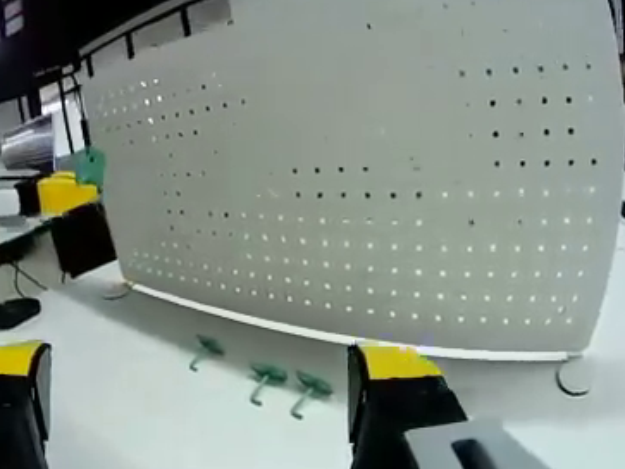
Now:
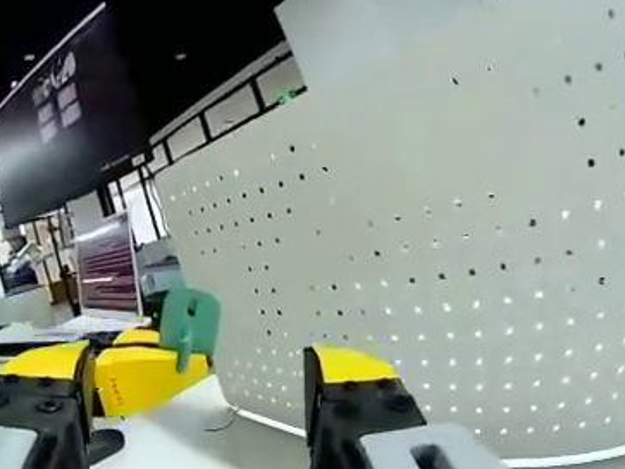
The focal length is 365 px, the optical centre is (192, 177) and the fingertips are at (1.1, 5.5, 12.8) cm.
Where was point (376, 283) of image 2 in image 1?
[274, 194]
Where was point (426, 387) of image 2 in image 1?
[306, 283]
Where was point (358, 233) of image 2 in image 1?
[265, 152]
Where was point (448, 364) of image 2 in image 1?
[326, 265]
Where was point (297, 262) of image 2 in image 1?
[204, 171]
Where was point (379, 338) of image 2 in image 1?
[271, 239]
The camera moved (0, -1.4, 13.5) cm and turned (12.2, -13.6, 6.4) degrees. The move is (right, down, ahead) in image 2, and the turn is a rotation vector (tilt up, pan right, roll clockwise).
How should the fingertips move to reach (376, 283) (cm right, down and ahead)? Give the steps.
Same point in image 1: (274, 194)
Lens distortion: too large to triangulate
Depth by eye ≈ 26.1 cm
Right of the camera ≈ 14.9 cm
Down from the camera ≈ 8.6 cm
From the fingertips = (right, down, depth) − fingertips = (14.9, 8.6, 26.1) − (1.1, 5.5, 12.8) = (13.8, 3.1, 13.3) cm
Is that point where the fingertips would close? no
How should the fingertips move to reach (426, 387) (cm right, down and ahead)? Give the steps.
Same point in image 1: (306, 283)
Lens distortion: too large to triangulate
Depth by eye ≈ 22.4 cm
Right of the camera ≈ 19.8 cm
Down from the camera ≈ 17.8 cm
From the fingertips = (right, down, depth) − fingertips = (19.8, 17.8, 22.4) − (1.1, 5.5, 12.8) = (18.7, 12.3, 9.6) cm
Is that point where the fingertips would close? no
